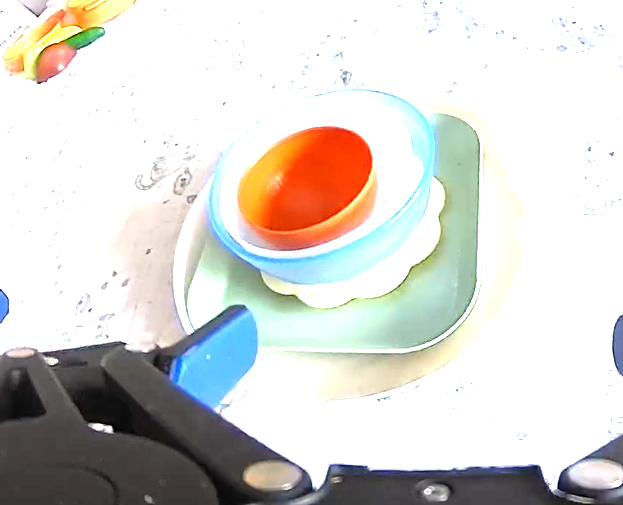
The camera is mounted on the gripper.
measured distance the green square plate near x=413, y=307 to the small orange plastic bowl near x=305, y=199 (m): 0.071
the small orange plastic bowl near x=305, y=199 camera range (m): 0.256
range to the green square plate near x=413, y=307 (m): 0.227
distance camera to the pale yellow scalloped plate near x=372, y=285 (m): 0.238
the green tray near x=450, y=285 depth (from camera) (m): 0.223
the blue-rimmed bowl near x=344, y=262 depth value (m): 0.219
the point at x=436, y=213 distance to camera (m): 0.251
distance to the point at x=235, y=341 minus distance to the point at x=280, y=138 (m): -0.141
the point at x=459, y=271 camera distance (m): 0.224
